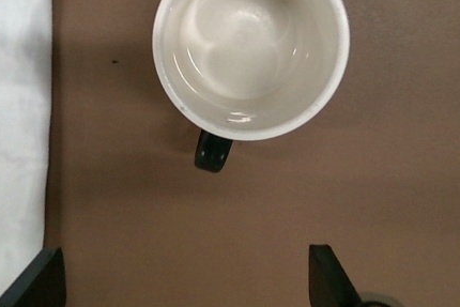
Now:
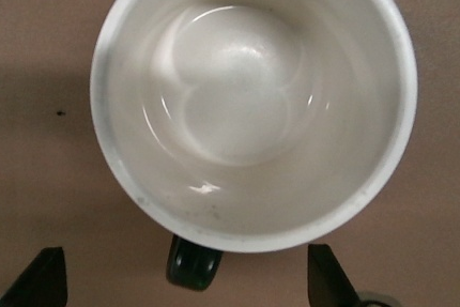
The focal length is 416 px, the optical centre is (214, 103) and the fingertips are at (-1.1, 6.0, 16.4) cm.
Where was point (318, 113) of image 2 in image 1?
[300, 61]
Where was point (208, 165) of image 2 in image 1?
[222, 98]
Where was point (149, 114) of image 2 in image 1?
[179, 62]
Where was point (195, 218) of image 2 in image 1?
[214, 121]
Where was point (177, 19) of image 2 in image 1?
out of view
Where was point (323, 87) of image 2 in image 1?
[303, 42]
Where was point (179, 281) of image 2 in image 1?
[203, 166]
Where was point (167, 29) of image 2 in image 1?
[192, 0]
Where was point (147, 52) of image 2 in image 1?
[177, 18]
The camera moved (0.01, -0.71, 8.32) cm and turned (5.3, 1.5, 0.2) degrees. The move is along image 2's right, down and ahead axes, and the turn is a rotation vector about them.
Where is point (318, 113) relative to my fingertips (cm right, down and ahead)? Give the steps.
Match in image 1: (300, 61)
Lens distortion: small
Without the rotation = (300, 61) rotated by (-5.3, -1.5, -0.2) degrees = (288, 99)
Shift in x = 288 - 318 = -30 px
Pixels from centre = 288 - 214 = 74 px
Depth = (focal length * move right - pixels from centre * move ahead) / shift = (416 * 0.01 - 74 * 8.32) / (-30) = (4.16 - 615.68) / (-30) = -611.52 / (-30) = 20.4 cm
Right of the camera = (x - centre x) * depth / focal length = (318 - 214) * 20.4 / 416 = 5.1 cm
Down from the camera = (y - centre y) * depth / focal length = (113 - 103) * 20.4 / 416 = 0.5 cm
From the fingertips = (right, down, depth) - fingertips = (5.1, 0.5, 20.4) - (-1.1, 6.0, 16.4) = (6.2, -5.5, 4.0) cm
Between the fingers? no
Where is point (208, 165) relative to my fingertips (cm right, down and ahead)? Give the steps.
Match in image 1: (222, 98)
Lens distortion: small
Without the rotation = (222, 98) rotated by (-5.3, -1.5, -0.2) degrees = (211, 137)
Shift in y = 137 - 165 = -28 px
Pixels from centre = 137 - 103 = 34 px
Depth = (focal length * move down - pixels from centre * move ahead) / shift = (416 * (-0.71) - 34 * 8.32) / (-28) = (-295.36 - 282.88) / (-28) = -578.24 / (-28) = 20.7 cm
Right of the camera = (x - centre x) * depth / focal length = (208 - 214) * 20.7 / 416 = -0.3 cm
Down from the camera = (y - centre y) * depth / focal length = (165 - 103) * 20.7 / 416 = 3.1 cm
From the fingertips = (right, down, depth) - fingertips = (-0.3, 3.1, 20.7) - (-1.1, 6.0, 16.4) = (0.8, -2.9, 4.3) cm
Between the fingers? no
